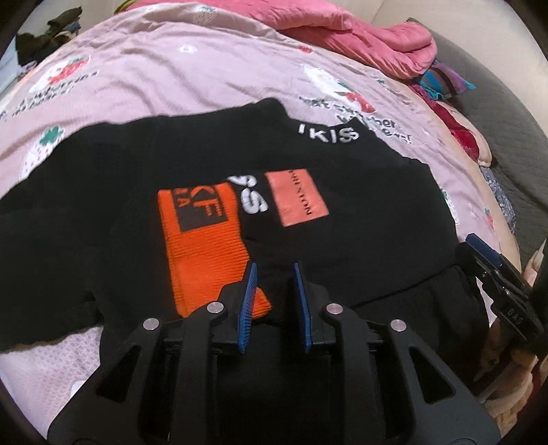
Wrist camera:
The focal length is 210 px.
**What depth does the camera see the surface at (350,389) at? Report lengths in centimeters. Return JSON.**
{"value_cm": 4.0}

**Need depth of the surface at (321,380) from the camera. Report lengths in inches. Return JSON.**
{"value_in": 4.0}

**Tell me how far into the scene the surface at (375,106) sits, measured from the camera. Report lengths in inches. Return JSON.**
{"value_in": 14.4}

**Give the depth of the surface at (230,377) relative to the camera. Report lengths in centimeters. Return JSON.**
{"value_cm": 8.9}

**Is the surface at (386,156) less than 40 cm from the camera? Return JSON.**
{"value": true}

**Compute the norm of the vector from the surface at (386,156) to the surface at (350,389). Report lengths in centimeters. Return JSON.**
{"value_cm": 27.4}

